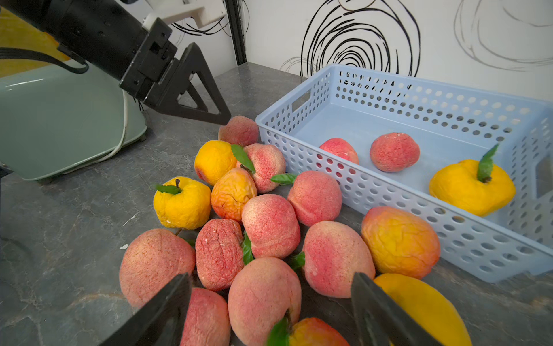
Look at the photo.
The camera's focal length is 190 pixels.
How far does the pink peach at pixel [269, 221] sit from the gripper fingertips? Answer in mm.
105

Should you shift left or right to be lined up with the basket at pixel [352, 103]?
right

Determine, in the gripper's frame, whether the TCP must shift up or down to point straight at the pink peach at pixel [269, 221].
down

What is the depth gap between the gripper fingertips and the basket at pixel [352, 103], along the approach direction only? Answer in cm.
39.1

